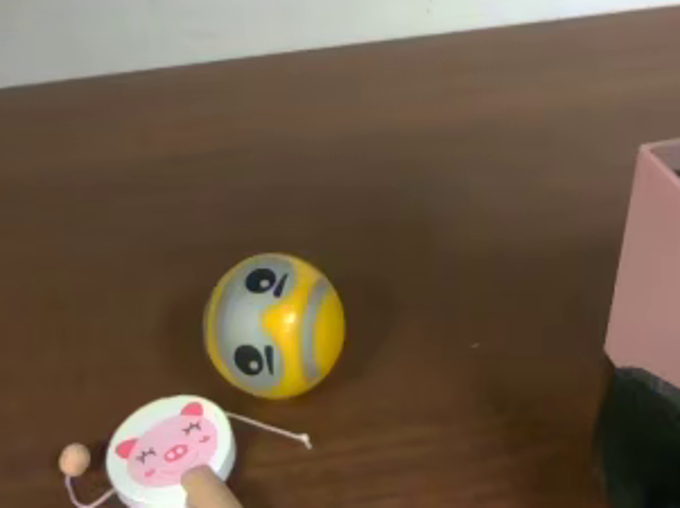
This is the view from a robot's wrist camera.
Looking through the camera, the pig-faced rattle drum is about 0.281 m away.
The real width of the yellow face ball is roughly 0.055 m.
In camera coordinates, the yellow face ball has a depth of 0.282 m.
